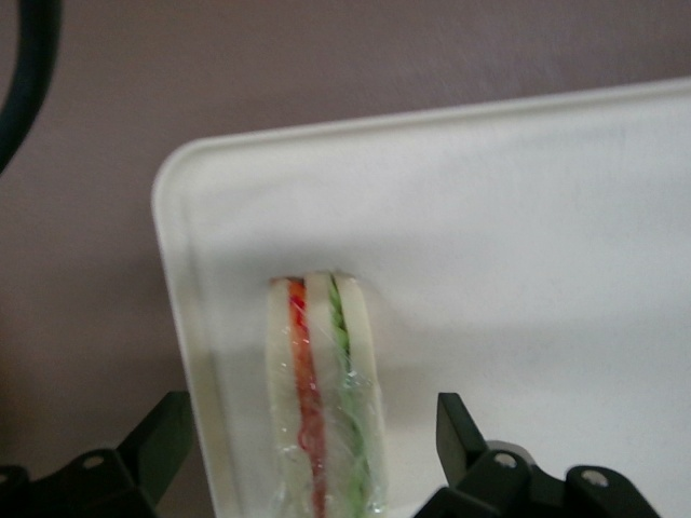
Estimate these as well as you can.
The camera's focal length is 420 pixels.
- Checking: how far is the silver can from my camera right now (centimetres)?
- not visible
- Please report the distance between the lens and the sandwich. Answer in centimetres.
- about 18.7 cm
- Of the two, the surface at <394, 336> and the surface at <436, 43>, which one is farther back?
- the surface at <394, 336>
